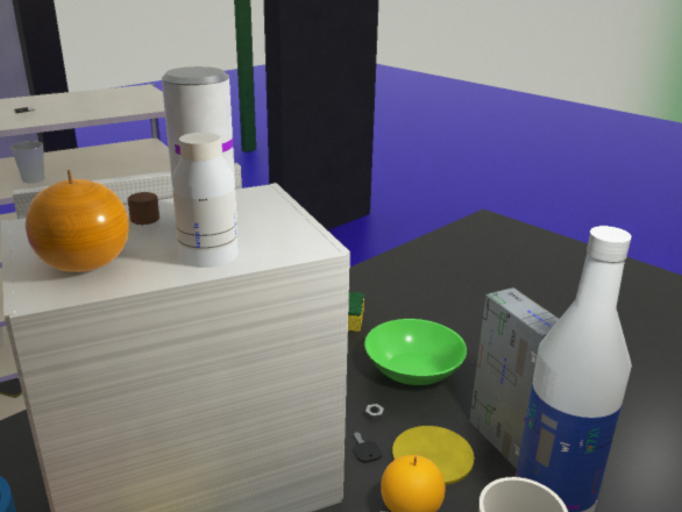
How far does the camera sit from the bowl at pixel (416, 350) (centimetres)? Round it. Return JSON.
Answer:
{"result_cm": 90}
How far does the camera sit from the coaster at pixel (438, 449) (centimetres)? Round it. Return JSON.
Answer:
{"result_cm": 74}
How far does the camera sit from the cylinder at pixel (143, 208) (centimetres)? Round it. Return JSON.
Answer:
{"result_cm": 59}
How far does the camera sit from the key at pixel (366, 450) (centimetres)? Round it. Return JSON.
Answer:
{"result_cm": 73}
How far does the camera sit from the surface at (231, 308) (centimetres)? Round it. Return JSON.
Answer:
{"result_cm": 53}
